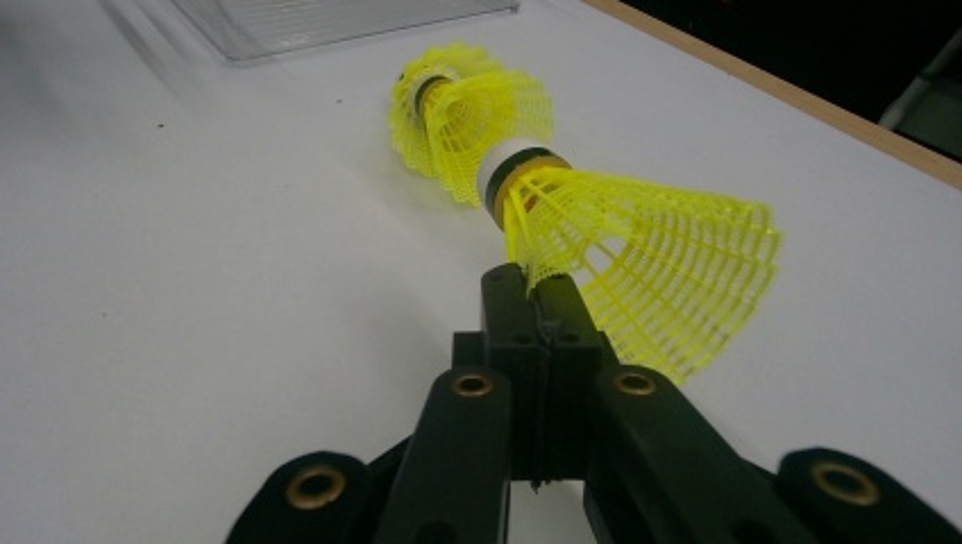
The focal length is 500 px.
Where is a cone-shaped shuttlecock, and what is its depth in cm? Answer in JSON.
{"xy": [468, 105], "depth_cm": 24.3}
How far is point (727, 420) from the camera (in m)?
0.182
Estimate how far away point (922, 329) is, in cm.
22.8
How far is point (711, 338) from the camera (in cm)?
13.9
